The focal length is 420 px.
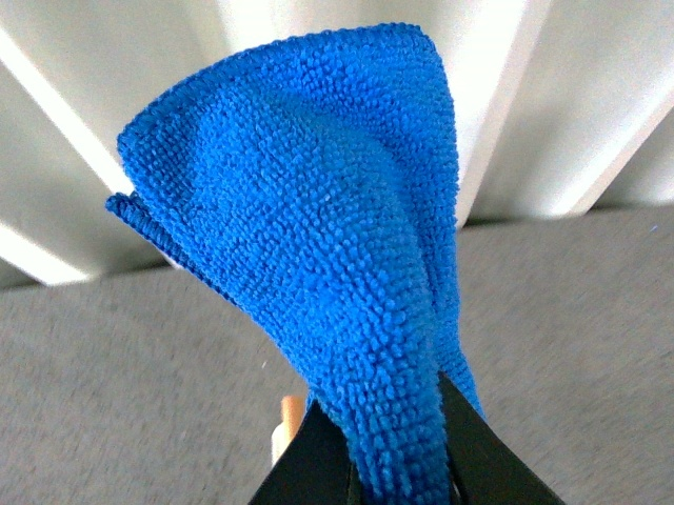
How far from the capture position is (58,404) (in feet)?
1.399

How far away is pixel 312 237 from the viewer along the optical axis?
0.248 feet

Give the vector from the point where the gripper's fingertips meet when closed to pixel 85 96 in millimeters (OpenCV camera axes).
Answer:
(-172, -127, 169)

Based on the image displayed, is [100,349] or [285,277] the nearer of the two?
[285,277]

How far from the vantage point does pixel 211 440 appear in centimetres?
40.6

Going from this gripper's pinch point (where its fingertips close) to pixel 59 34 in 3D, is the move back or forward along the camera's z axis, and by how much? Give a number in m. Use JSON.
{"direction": "forward", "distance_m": 0.138}

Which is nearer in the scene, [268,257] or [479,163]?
[268,257]

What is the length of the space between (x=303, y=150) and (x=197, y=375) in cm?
41.1

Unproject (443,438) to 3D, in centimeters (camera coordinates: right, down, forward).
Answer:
(1.7, 2.8, 6.5)

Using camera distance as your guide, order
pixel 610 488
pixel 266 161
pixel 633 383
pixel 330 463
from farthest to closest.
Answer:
pixel 633 383, pixel 610 488, pixel 266 161, pixel 330 463

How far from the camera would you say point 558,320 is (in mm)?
473

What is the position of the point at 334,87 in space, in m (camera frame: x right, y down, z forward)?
(-0.001, -0.039, 0.096)

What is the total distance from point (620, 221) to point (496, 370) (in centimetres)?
28.0

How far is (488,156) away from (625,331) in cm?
26.5

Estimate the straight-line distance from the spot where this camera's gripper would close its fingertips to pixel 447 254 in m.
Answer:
0.029

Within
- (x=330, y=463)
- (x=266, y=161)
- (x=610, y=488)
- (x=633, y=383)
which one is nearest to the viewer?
(x=330, y=463)

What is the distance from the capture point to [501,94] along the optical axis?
0.309 meters

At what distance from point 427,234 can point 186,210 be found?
55 mm

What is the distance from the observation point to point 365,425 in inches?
2.58

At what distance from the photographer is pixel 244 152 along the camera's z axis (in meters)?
0.084

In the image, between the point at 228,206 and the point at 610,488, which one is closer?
the point at 228,206

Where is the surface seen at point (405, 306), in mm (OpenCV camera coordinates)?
(11, 8, 69)

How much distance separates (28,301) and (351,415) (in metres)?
0.558

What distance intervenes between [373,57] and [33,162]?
0.349 m

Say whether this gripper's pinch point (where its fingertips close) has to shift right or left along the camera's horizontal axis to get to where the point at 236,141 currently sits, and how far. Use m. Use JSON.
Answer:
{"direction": "left", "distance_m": 0.029}

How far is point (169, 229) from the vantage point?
3.40 inches

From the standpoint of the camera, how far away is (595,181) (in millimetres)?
422
